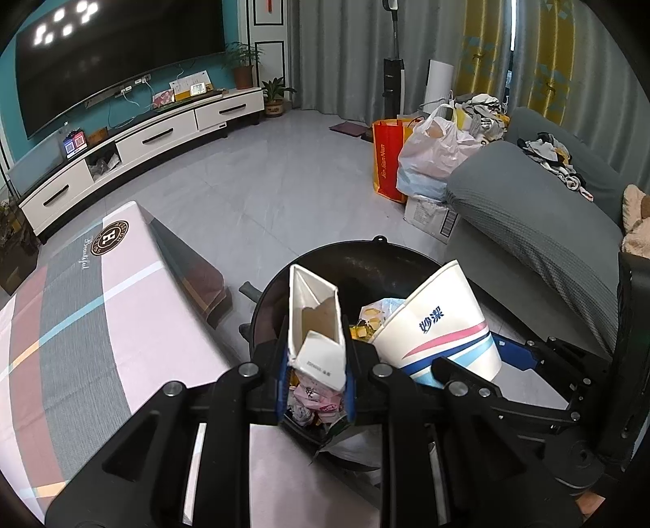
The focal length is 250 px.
Question: Camera distance of point (401,233)?
Answer: roughly 36.9 inches

Question: Camera distance of point (268,249)?
Answer: roughly 35.0 inches

Question: Camera distance of point (339,189)?
Answer: roughly 45.6 inches

Question: Camera distance of point (148,412)?
Answer: roughly 2.0 inches

Question: Camera distance of point (486,245)?
Answer: roughly 21.2 inches

Question: Camera distance of point (178,343)?
Answer: roughly 8.0 inches

Question: In this picture, how far from the camera is point (458,109)?
Answer: roughly 33.0 inches

